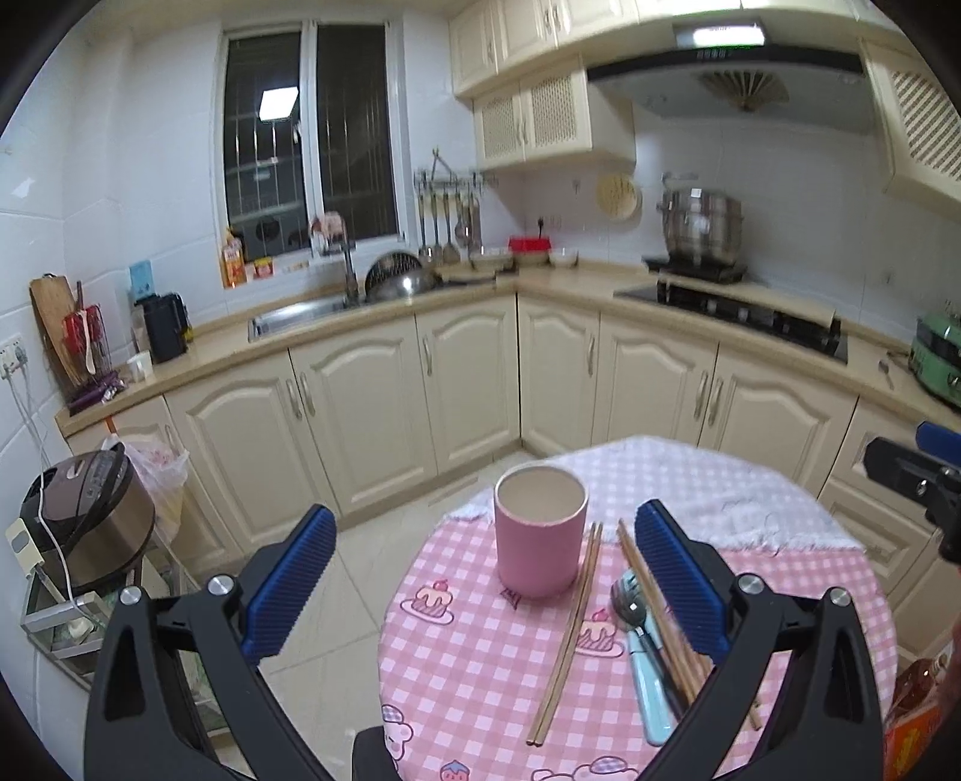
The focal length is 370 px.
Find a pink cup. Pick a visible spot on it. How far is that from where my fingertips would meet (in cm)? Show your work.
Where the fingertips would meet: pixel (483, 498), depth ≈ 13.1 cm
Pink cup: pixel (539, 500), depth ≈ 34.1 cm
Ahead = object depth - fingertip depth = 34.1 - 13.1 = 21.0 cm
Right of the fingertips ≈ 5.2 cm
Down from the fingertips ≈ 5.8 cm
Total distance = sqrt(ahead^2 + right^2 + down^2) = sqrt(21.0^2 + 5.2^2 + 5.8^2) = 22.4 cm
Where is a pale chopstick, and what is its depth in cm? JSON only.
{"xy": [585, 578], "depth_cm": 33.1}
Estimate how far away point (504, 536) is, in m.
0.298
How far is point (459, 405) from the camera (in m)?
1.438
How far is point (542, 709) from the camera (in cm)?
21.2
